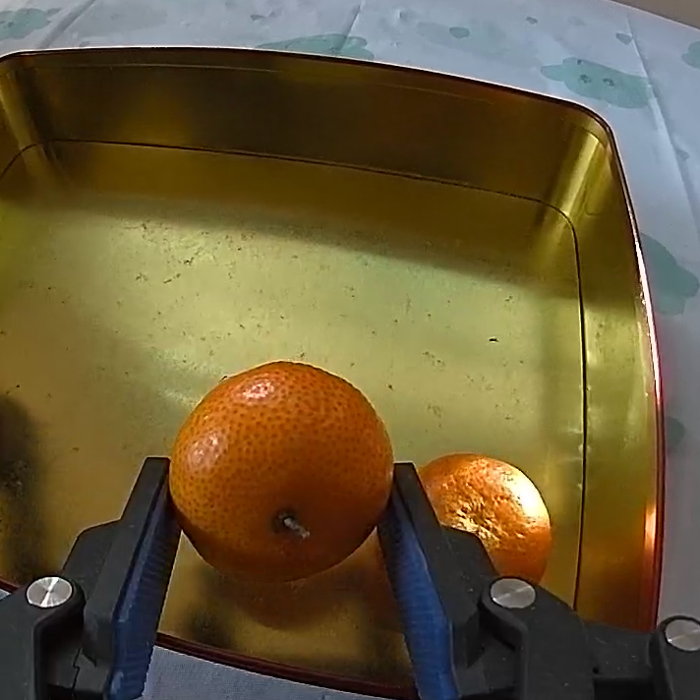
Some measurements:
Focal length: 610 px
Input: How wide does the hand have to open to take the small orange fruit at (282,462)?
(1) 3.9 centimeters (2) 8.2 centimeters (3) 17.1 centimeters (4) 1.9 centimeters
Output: (1)
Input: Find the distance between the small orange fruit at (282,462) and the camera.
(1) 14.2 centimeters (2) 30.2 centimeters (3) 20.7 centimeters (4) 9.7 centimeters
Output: (4)
